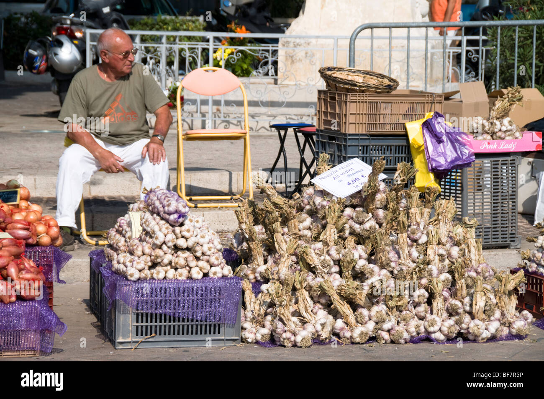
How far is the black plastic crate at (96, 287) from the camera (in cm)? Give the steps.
Opposite edges: (90, 257), (101, 325)
Real span ≈ 41.8 cm
Apparent span = √((101 − 90)² + (325 − 257)²) = 69 px
Focal length ≈ 1420 px
Depth = focal length × real span ÷ apparent span = 1420 × 41.8 ÷ 69 = 860.2 cm
